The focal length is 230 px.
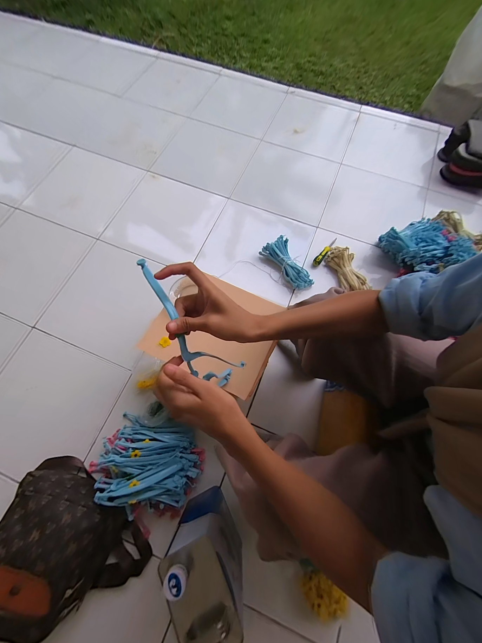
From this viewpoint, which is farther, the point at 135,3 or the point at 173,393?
the point at 135,3

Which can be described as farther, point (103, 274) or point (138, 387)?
point (103, 274)

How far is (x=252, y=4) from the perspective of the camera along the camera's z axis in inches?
65.71

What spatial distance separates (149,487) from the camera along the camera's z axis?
0.55 m

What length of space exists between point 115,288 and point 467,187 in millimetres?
1609

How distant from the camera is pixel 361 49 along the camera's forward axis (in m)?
1.52

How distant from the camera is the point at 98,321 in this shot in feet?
3.56

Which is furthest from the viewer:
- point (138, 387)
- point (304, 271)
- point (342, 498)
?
point (304, 271)

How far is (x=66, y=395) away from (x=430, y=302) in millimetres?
1118

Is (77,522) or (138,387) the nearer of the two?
(77,522)

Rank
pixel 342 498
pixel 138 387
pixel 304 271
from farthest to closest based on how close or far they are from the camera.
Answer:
pixel 304 271, pixel 138 387, pixel 342 498

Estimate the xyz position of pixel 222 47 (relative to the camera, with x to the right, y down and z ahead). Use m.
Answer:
(-0.127, -1.886, 1.552)

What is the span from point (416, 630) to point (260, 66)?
8.060ft

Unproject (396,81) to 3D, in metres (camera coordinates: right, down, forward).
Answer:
(1.003, -1.546, 1.451)

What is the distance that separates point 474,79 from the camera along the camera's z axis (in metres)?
1.02

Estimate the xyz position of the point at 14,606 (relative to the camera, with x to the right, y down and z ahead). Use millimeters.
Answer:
(-450, 568, 449)

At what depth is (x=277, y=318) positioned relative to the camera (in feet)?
0.96

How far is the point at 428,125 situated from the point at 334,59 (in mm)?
977

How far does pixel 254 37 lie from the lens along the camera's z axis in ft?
5.06

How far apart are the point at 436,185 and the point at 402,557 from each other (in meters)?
1.25

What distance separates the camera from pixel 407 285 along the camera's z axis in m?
0.28

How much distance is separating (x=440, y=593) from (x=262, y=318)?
279mm

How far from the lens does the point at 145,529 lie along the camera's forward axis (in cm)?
59.9
